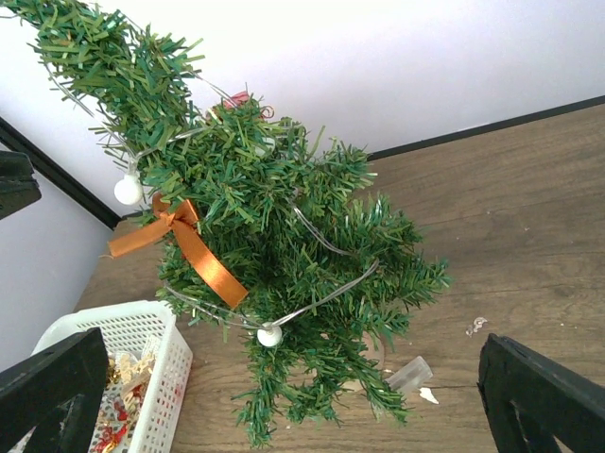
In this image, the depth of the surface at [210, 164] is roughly 22 centimeters.
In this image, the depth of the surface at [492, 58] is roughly 56 centimeters.
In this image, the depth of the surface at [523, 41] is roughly 53 centimeters.
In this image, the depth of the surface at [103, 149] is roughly 79 centimeters.
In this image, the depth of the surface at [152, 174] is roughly 21 centimeters.
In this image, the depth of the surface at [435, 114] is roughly 65 centimeters.
